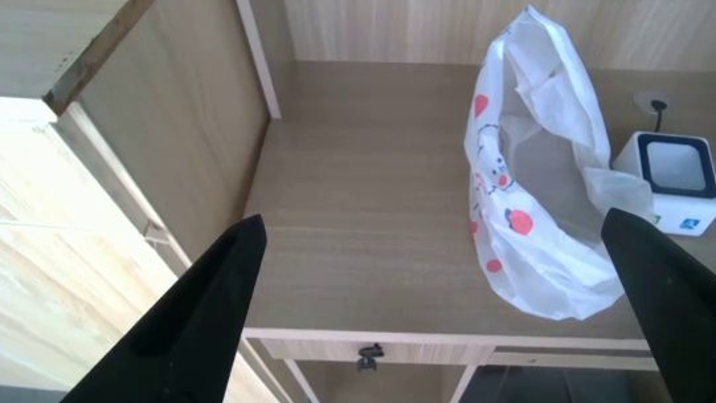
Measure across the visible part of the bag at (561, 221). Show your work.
Physical size ≈ 27.2 cm
Opposite edges: (480, 71), (608, 306)
Size in pixels = √((608 − 480)² + (306 − 71)²) = 268 px
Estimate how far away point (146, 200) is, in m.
0.384
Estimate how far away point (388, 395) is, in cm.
100.6
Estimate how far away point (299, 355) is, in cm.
58.3
